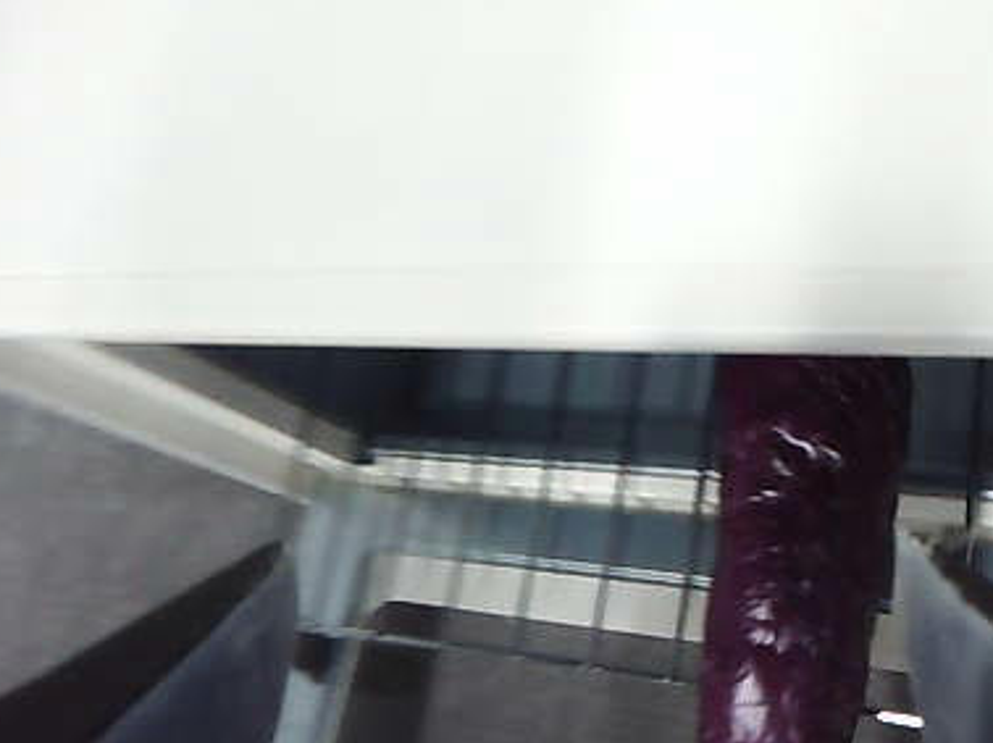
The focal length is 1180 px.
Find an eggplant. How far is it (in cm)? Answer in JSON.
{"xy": [799, 586], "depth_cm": 25.2}
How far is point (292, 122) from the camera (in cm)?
23.6
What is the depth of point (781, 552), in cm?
25.4
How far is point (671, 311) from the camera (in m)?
0.186
